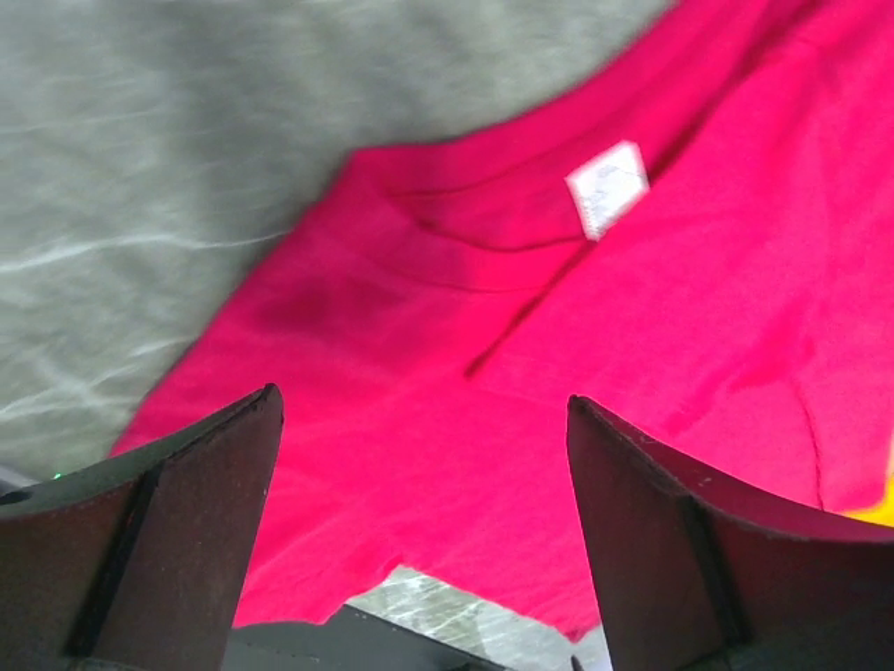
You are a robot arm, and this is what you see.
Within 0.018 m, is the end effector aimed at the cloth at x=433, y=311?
no

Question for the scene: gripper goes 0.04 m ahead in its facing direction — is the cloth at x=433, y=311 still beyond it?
yes

